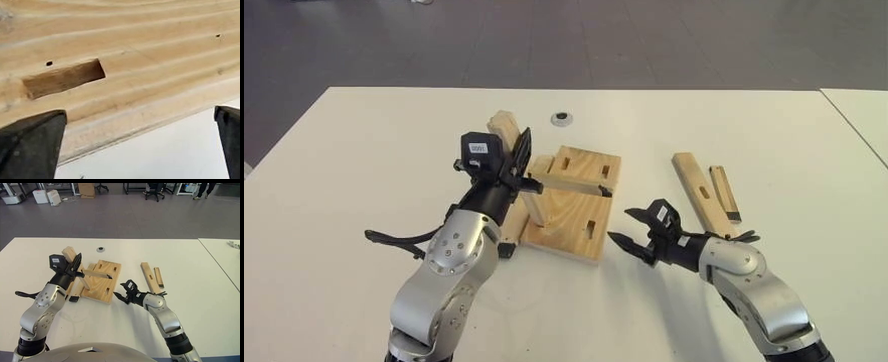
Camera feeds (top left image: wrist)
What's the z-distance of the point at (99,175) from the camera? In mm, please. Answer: about 135 mm
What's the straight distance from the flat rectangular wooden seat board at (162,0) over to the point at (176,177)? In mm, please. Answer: about 111 mm
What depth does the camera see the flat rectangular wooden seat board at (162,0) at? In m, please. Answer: about 0.176 m
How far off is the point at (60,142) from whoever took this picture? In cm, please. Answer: about 9.7 cm
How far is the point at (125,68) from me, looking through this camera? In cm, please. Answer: about 14.0 cm
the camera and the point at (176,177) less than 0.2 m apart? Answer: yes
